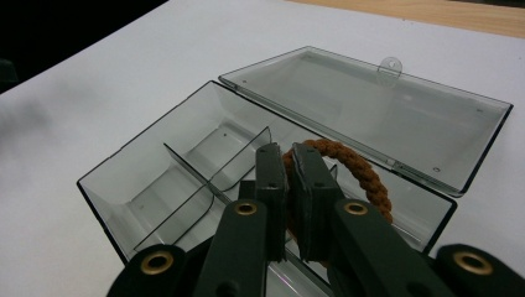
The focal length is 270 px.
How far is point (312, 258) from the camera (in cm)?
7.8
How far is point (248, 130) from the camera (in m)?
0.231
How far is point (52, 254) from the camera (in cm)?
19.6
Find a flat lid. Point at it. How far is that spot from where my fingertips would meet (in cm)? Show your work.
Where the fingertips would meet: pixel (283, 164), depth: about 11.2 cm
Flat lid: pixel (372, 111), depth: about 21.7 cm
Ahead = object depth - fingertip depth = 21.7 - 11.2 = 10.5 cm
Right of the fingertips: about 8.0 cm
Down from the fingertips: about -3.6 cm
Straight-line distance = sqrt(ahead^2 + right^2 + down^2) = sqrt(10.5^2 + 8.0^2 + (-3.6)^2) = 13.7 cm
